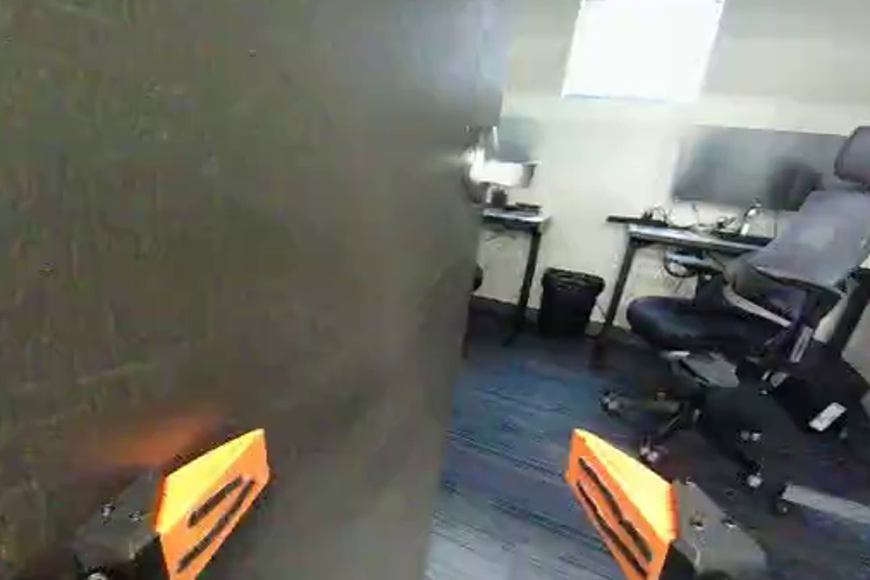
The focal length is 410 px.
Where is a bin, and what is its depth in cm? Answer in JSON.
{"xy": [571, 293], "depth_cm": 256.8}
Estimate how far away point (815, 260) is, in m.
1.374
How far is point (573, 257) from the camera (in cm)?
269.6
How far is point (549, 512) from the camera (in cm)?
131.0
